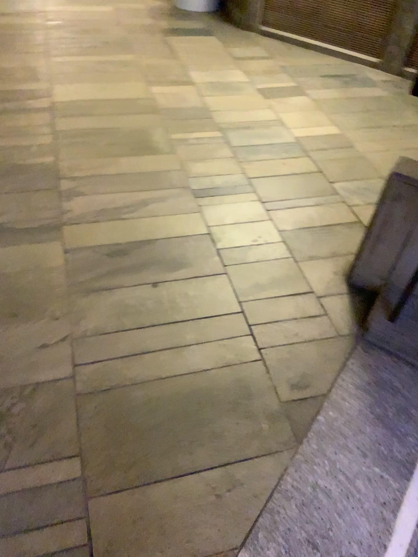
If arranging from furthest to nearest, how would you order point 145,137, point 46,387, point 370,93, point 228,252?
point 370,93 > point 145,137 > point 228,252 > point 46,387

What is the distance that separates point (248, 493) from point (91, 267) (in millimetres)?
997

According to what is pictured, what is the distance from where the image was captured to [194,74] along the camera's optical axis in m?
3.26

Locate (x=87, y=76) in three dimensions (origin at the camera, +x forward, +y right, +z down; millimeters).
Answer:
(3090, -803, -1305)

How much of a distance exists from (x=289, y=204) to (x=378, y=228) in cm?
64

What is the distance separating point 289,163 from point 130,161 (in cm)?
84

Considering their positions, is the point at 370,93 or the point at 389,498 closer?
the point at 389,498

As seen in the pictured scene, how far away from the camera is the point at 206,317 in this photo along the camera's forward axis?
1.66 metres

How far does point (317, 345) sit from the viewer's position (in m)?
1.62

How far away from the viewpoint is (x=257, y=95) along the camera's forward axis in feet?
10.1

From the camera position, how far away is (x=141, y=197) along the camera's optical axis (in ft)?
7.06

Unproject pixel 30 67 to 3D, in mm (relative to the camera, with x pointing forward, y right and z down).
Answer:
(3121, -1191, -1376)

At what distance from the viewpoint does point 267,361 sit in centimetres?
155

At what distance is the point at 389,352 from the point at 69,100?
2.32 m

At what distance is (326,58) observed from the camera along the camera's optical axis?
362 centimetres

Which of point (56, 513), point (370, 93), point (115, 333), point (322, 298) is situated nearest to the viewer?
point (56, 513)

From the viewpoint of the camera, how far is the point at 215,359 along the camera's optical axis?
154cm

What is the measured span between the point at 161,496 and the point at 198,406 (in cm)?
28

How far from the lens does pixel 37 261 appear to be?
180 centimetres

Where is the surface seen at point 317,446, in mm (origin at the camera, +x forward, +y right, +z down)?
(1353, 319, 504)

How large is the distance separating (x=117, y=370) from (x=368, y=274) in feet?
3.18

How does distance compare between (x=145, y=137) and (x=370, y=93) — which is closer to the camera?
(x=145, y=137)

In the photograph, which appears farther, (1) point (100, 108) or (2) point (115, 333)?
(1) point (100, 108)
